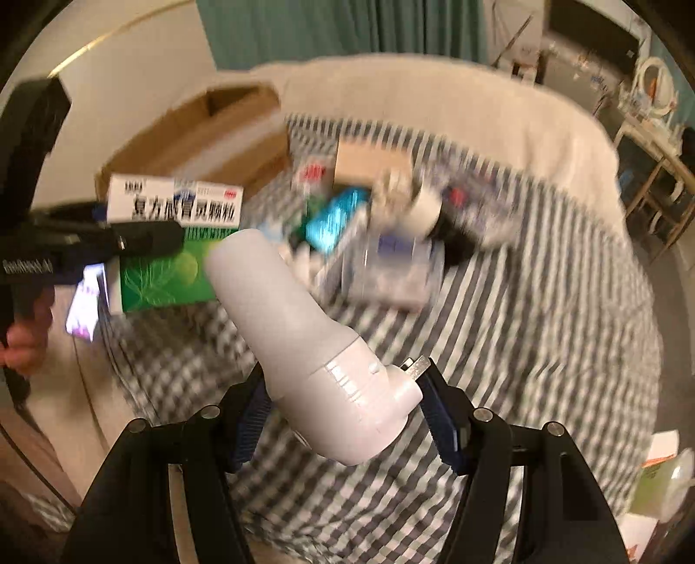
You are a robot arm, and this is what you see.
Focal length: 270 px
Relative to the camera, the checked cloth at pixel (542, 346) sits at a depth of 19.7 centimeters.
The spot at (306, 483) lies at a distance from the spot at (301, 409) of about 15.5 centimeters.
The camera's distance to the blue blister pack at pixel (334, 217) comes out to 27.7 centimeters.
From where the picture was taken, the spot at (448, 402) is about 8.2 centimeters away.
